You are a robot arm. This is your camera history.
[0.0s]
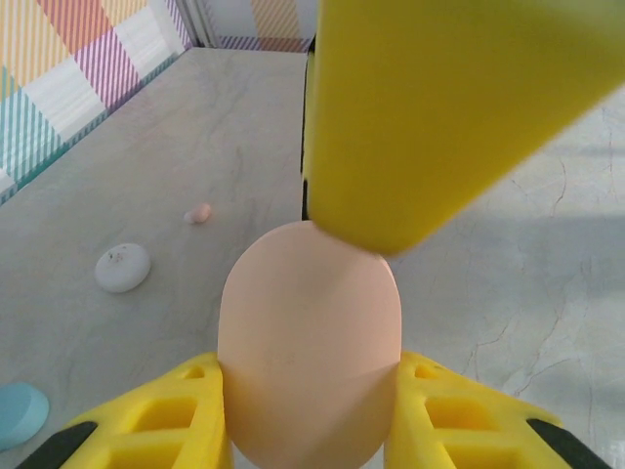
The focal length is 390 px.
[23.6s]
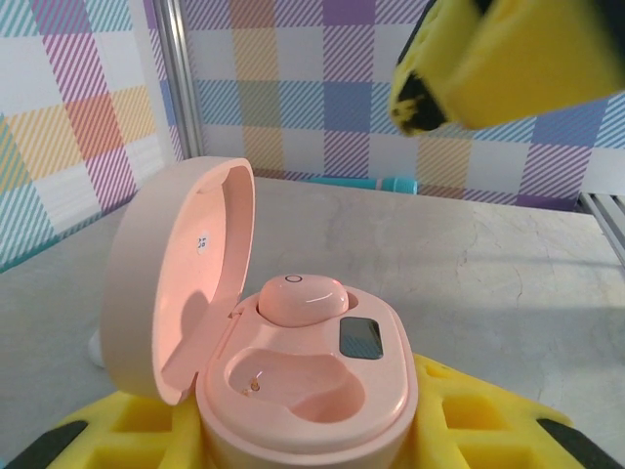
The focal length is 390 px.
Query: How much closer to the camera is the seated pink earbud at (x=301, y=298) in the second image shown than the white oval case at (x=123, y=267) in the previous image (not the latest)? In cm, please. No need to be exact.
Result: 26
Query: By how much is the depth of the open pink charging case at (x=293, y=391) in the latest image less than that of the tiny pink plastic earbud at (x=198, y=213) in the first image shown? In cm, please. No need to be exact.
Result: 32
